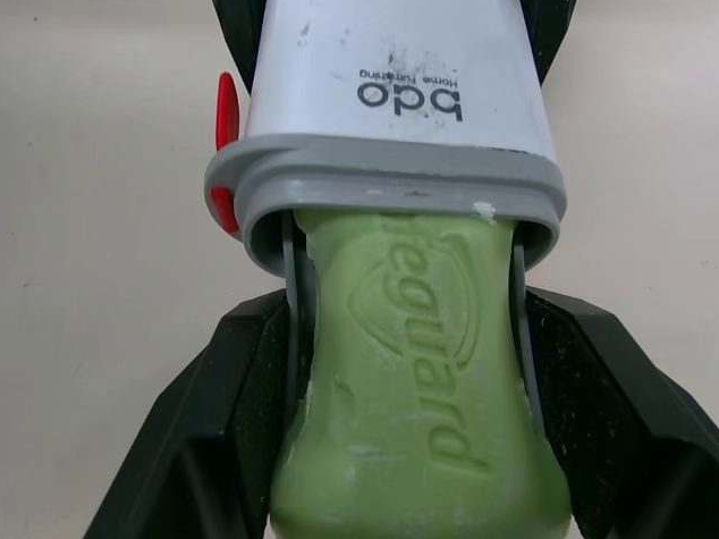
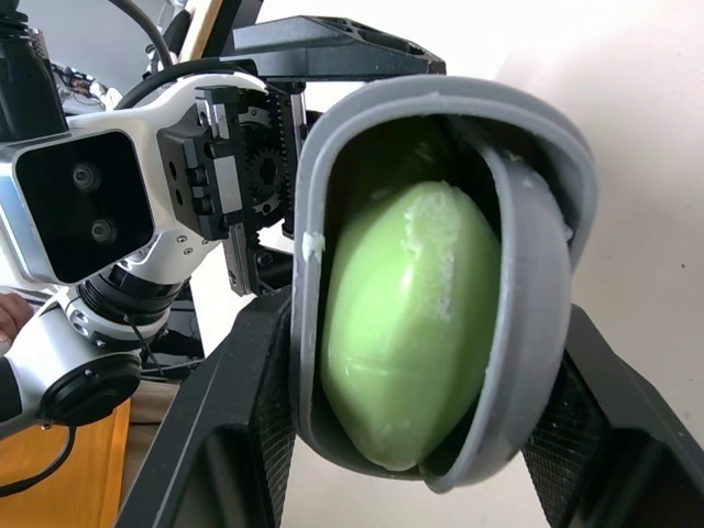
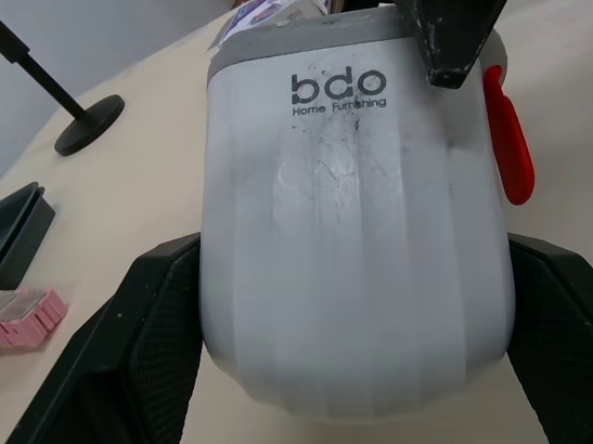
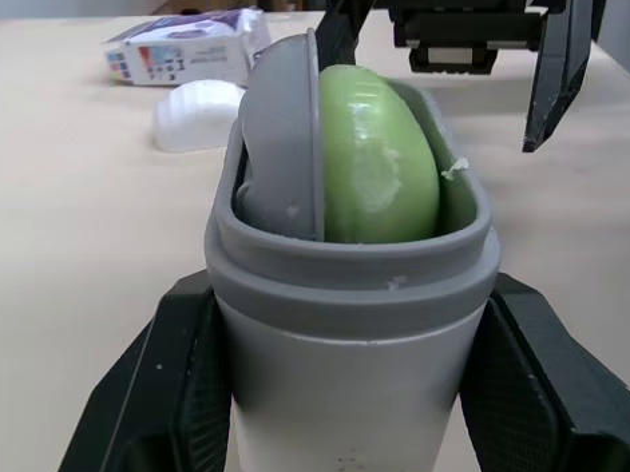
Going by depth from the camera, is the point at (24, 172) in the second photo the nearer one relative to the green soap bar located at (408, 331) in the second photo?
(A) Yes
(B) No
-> (B)
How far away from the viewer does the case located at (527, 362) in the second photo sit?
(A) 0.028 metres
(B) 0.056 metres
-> (B)
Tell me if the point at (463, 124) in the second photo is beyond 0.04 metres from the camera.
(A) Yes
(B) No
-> (A)
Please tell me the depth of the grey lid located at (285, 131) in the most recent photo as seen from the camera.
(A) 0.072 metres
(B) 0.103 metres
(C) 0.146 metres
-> (A)
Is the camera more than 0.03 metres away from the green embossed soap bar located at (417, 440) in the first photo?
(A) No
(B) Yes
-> (B)
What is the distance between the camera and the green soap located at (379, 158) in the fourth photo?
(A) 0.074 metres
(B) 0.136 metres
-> (A)
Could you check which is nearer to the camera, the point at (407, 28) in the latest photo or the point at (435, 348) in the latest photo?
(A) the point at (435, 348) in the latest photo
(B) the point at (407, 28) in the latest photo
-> (A)
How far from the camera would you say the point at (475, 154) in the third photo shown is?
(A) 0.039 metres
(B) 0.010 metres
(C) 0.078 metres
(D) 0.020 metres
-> (C)
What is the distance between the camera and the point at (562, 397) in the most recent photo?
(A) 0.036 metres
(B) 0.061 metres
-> (B)
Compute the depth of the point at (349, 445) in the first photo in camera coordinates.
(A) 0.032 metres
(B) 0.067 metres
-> (B)
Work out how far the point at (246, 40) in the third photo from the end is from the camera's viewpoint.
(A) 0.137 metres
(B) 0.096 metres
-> (A)
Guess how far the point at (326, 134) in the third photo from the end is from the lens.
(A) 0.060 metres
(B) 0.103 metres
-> (A)
